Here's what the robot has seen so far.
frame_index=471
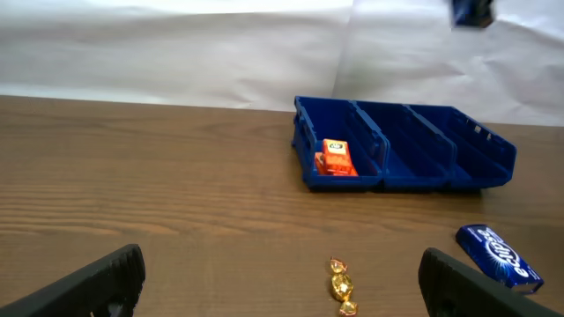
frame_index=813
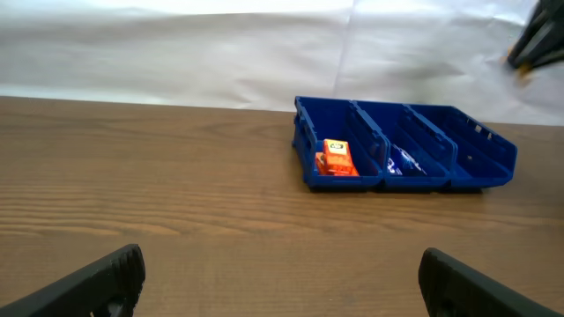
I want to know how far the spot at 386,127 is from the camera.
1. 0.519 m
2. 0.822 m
1
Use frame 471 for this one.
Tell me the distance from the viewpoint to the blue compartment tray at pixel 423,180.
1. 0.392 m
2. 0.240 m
1
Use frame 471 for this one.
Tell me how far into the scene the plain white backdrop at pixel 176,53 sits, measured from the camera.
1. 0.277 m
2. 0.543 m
2
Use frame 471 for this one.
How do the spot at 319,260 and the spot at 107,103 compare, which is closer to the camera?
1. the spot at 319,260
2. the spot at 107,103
1
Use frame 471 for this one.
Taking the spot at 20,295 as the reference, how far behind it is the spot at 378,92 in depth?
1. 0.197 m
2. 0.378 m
2
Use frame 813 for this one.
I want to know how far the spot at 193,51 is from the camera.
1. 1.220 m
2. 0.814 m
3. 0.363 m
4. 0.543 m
4
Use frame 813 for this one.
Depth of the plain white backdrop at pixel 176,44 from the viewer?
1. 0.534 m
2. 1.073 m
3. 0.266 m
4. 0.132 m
1
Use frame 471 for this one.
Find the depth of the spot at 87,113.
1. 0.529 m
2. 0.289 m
1
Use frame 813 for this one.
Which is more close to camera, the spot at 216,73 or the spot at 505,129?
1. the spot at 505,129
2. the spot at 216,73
2
